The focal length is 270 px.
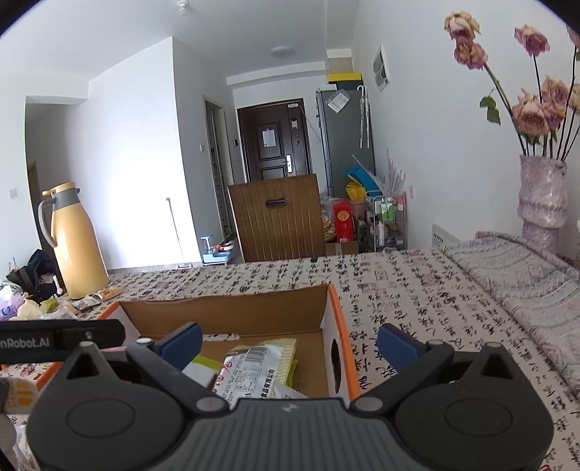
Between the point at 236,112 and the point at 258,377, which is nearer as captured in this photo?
the point at 258,377

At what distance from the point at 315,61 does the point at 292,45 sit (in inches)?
29.79

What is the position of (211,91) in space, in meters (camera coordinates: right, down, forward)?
(-1.114, -2.403, 3.128)

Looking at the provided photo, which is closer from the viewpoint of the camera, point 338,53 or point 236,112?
point 338,53

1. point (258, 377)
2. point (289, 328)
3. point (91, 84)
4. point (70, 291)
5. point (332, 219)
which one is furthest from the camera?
point (91, 84)

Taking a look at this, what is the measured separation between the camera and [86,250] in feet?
1.810

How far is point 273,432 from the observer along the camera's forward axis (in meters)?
0.048

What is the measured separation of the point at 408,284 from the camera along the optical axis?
1.434 feet

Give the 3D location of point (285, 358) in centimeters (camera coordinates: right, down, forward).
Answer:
(-0.6, 10.0, 26.8)

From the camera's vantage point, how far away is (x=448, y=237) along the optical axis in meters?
1.148

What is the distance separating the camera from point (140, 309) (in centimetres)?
35.1

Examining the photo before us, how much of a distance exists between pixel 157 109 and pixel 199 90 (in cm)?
81.3

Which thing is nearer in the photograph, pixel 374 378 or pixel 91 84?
pixel 374 378

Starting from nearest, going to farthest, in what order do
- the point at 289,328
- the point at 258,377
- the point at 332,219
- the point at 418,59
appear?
the point at 258,377 → the point at 289,328 → the point at 418,59 → the point at 332,219

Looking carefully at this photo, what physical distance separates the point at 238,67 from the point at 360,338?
4380 millimetres

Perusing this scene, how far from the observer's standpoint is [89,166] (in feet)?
8.113

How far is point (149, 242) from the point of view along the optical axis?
276.0 cm

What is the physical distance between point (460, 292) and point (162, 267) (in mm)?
3001

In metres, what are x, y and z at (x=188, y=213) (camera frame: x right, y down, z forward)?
(-1.055, -0.499, 2.617)

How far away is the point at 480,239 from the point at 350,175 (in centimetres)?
214.3

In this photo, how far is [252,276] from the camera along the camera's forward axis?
0.560m

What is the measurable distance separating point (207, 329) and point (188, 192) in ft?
8.310

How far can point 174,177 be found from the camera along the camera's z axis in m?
2.486
